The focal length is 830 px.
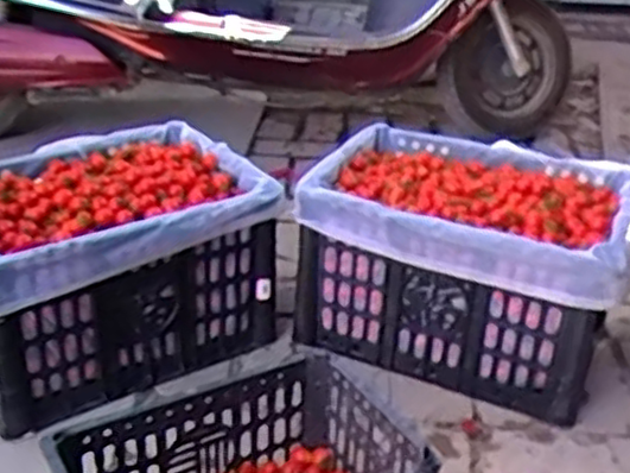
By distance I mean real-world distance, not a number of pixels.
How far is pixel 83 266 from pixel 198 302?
0.755 ft

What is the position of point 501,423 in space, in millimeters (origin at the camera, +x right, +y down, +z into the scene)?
(277, 278, 1249)

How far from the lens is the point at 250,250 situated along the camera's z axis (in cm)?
128.6

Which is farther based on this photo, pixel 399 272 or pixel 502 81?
pixel 502 81

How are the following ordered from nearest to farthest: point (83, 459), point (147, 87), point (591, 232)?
point (83, 459)
point (591, 232)
point (147, 87)

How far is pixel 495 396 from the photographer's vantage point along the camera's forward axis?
4.195 feet

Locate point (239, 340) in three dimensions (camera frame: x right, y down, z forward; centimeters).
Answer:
(-12.4, 17.0, 135.2)

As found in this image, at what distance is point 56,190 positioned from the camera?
1251 mm

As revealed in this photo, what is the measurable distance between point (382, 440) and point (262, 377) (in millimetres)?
159

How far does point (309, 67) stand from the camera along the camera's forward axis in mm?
1895

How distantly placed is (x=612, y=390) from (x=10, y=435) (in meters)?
0.903

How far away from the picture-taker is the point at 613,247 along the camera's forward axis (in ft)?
3.733

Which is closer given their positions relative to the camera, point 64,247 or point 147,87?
point 64,247

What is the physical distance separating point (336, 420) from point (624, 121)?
1691mm

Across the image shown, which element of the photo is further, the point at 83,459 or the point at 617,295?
the point at 617,295

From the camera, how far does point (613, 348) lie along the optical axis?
4.705ft

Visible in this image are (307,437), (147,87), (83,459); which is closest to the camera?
(83,459)

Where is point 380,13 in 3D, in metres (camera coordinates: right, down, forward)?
(0.160, -0.547, 2.051)

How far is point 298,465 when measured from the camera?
1055mm

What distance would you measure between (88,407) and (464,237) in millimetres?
606

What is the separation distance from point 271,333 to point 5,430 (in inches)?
17.93

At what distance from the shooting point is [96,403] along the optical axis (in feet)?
4.008

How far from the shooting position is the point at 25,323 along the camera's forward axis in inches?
43.18
